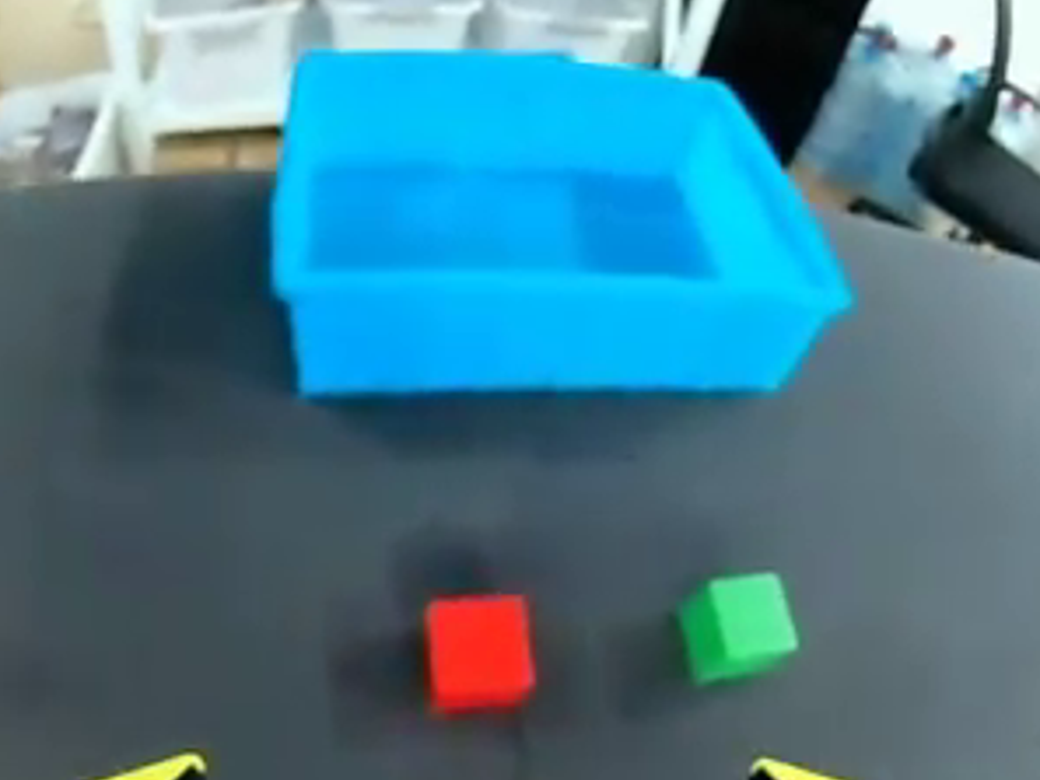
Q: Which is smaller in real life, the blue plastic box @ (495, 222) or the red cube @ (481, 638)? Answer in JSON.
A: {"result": "red cube"}
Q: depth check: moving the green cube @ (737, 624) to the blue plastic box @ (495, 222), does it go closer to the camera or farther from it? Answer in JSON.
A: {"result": "farther"}
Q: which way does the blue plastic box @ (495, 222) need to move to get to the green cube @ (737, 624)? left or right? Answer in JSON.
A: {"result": "right"}
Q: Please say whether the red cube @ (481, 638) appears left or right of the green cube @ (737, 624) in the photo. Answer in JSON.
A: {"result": "left"}
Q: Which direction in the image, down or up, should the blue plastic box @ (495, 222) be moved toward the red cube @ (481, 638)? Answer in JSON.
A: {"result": "down"}
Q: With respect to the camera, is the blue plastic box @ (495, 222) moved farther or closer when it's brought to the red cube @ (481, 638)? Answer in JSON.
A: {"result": "closer"}
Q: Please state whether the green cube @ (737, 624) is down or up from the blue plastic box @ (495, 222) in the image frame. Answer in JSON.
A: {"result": "down"}
